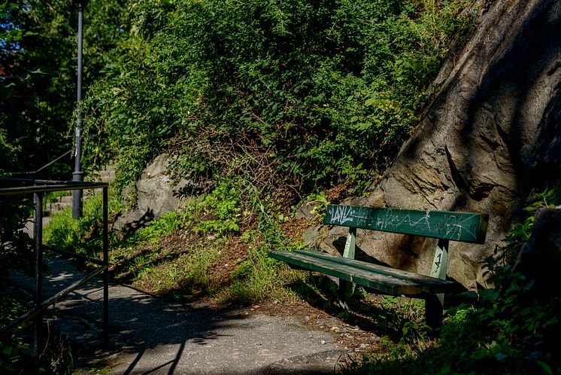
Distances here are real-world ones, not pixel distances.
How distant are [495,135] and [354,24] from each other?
12.4 feet

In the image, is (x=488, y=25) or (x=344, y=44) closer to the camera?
(x=488, y=25)

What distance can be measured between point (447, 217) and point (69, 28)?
734 inches

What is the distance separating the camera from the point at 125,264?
296 inches

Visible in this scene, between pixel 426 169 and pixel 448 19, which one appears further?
pixel 448 19

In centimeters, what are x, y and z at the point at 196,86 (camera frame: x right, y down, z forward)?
(-137, -164, 805)

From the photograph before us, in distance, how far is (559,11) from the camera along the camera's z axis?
163 inches

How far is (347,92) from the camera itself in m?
6.80

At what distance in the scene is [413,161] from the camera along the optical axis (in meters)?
5.29

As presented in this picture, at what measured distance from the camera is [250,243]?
6.99 metres

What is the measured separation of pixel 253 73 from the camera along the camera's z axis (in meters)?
7.29

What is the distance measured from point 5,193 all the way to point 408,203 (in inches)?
158

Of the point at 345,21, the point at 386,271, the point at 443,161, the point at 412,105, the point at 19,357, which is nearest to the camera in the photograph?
the point at 19,357

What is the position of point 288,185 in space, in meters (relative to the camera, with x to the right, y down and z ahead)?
(0.12, -0.03, 7.66)

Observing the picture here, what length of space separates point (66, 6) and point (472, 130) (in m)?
18.7

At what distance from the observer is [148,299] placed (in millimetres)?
5809

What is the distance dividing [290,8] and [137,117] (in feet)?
11.4

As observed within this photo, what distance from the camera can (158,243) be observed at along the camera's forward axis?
8141 millimetres

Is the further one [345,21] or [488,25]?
[345,21]

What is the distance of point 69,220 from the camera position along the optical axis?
11.2 metres

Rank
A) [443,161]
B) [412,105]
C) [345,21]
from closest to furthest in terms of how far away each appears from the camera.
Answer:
1. [443,161]
2. [412,105]
3. [345,21]

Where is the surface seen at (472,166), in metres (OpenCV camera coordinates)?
(1.78, -0.19, 4.57)

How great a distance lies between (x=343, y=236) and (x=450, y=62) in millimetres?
2486
